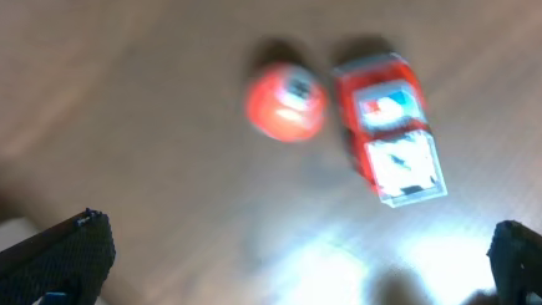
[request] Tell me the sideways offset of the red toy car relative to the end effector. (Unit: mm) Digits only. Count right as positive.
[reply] 53
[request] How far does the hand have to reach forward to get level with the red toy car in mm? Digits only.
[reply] 173
